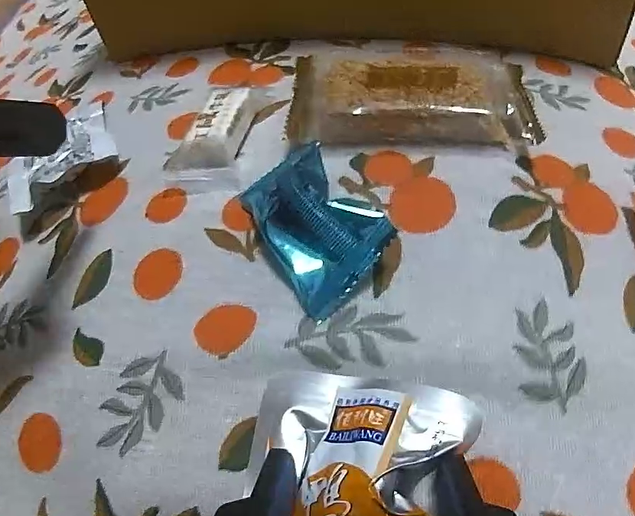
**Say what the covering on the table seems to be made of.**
It seems to be made of woven fabric.

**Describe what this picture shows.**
Several wrapped snacks, including a shiny blue packet and a silver and orange pouch near the gripper's dark fingers, lie on a white cloth printed with oranges and leaves, with a brown box behind them.

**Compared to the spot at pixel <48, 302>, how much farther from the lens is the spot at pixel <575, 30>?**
0.030 metres

